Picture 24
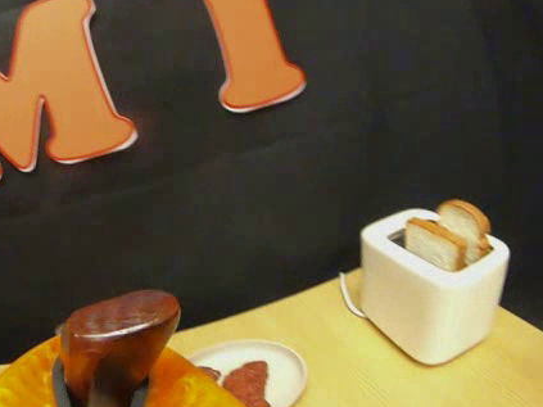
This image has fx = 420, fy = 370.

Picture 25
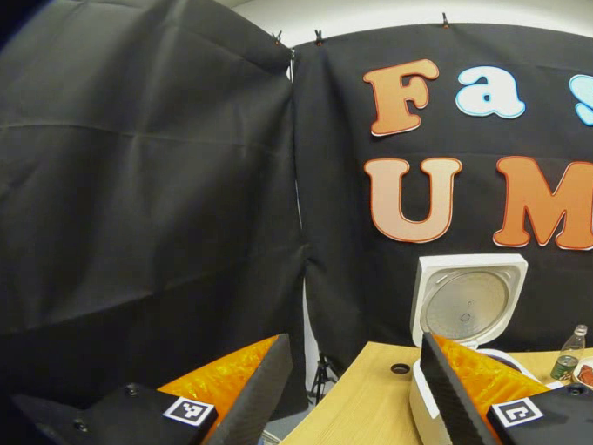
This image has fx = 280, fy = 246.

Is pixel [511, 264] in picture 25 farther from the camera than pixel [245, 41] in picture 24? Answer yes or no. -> No.
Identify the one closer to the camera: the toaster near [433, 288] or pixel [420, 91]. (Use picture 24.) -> The toaster near [433, 288].
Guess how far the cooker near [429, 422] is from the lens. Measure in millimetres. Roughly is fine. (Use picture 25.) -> 311 mm.
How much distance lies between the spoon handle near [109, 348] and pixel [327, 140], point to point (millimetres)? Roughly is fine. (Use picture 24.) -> 723 mm.
